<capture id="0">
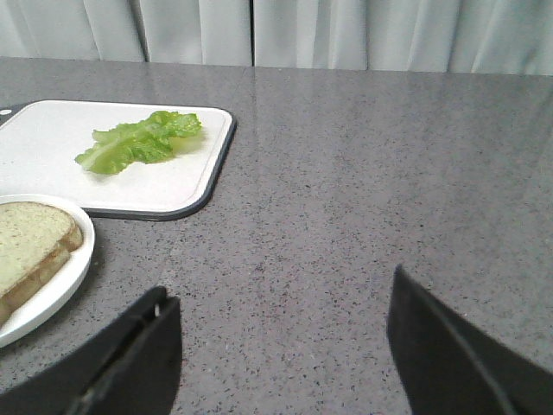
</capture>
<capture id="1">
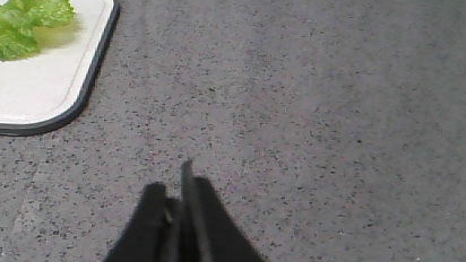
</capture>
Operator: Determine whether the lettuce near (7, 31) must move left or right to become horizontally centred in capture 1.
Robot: right
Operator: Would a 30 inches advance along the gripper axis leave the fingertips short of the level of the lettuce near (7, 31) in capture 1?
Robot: nope
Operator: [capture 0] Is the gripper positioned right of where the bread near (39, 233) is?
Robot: yep
